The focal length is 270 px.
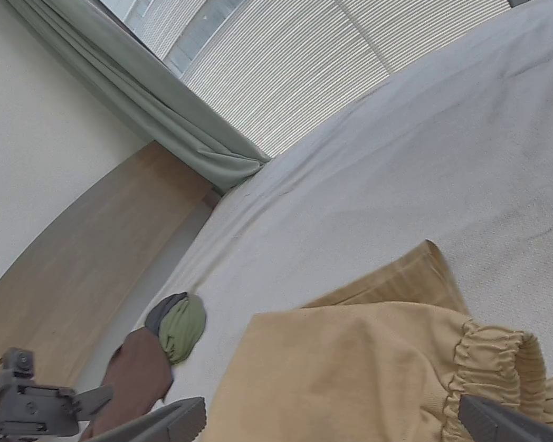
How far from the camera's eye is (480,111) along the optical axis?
27.9 centimetres

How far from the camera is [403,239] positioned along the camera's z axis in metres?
0.223

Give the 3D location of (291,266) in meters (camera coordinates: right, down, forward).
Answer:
(0.018, 0.058, 0.351)

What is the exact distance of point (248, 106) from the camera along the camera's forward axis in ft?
4.335

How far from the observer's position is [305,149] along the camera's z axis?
34.32 inches

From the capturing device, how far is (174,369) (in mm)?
417

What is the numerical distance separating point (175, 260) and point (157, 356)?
75.1 centimetres

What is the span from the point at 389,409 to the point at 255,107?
4.516 ft

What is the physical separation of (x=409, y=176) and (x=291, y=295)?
19.4 centimetres

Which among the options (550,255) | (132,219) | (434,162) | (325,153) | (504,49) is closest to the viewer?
(550,255)

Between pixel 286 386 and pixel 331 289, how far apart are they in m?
0.108

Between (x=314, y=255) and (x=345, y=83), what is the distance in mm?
1045

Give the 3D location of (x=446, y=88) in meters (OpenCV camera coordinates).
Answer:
(0.298, -0.257, 0.423)

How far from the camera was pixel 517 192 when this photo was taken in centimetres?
15.7

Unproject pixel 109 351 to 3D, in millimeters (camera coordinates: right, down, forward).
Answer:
(-592, 417, 818)

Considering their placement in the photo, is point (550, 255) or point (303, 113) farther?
point (303, 113)

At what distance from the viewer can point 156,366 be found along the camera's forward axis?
1.382ft

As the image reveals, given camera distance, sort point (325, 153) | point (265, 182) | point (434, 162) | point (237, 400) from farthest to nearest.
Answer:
point (265, 182) → point (325, 153) → point (434, 162) → point (237, 400)

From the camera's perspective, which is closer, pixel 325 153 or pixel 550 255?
pixel 550 255

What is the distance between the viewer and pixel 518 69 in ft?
0.931

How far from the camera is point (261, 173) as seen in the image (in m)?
1.158

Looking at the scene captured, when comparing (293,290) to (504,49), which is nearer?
(293,290)

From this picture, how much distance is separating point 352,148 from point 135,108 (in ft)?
3.754
